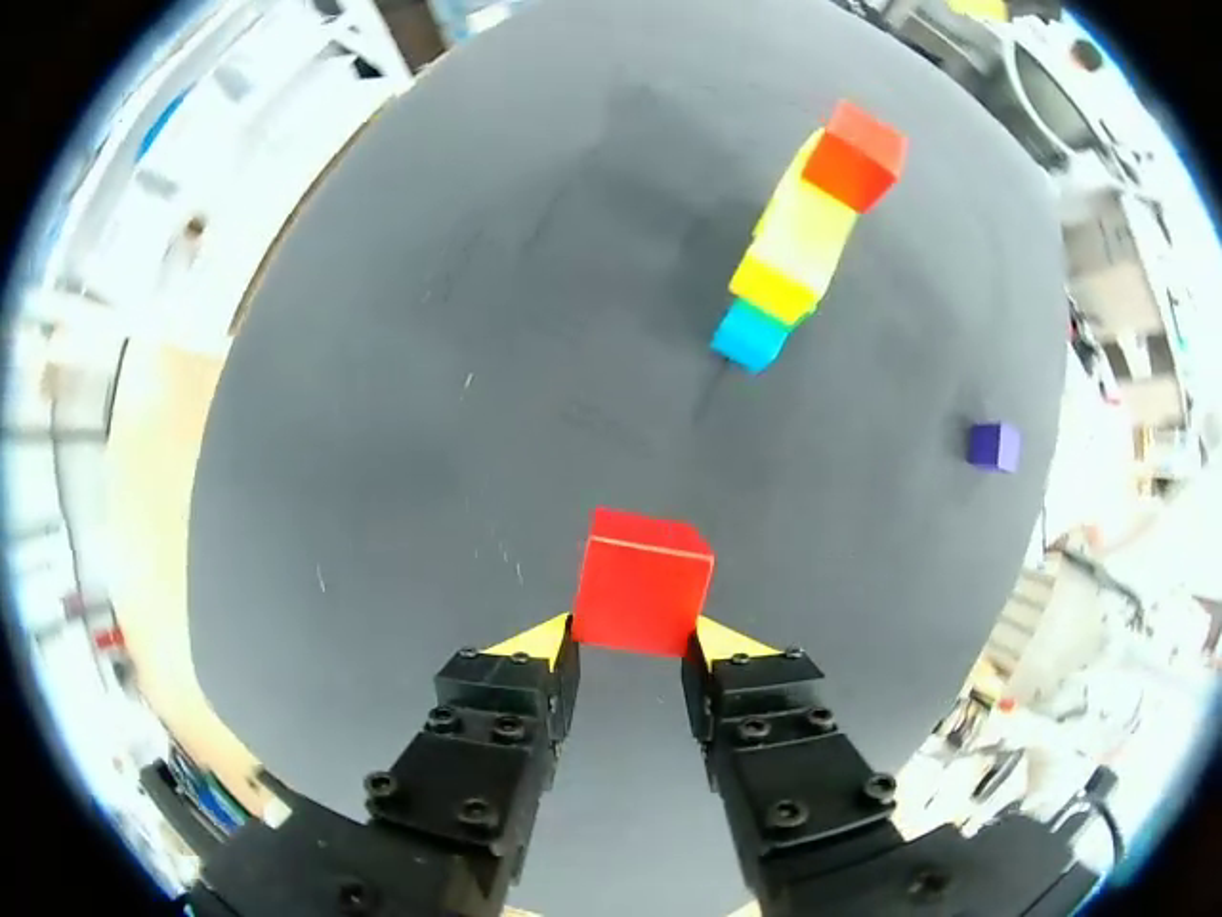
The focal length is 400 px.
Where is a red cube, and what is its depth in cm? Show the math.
Location: (646, 568)
Edge pixels: (582, 572), (703, 596)
Span in the image = sqrt((703 - 582)**2 + (596 - 572)**2) = 123 px
True span ~ 3.0 cm
Distance = focal length * true span / span in the image = 400 * 3.0 / 123 = 9.8 cm
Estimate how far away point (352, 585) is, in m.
0.20
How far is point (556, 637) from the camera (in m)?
0.09
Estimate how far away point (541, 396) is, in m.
0.20
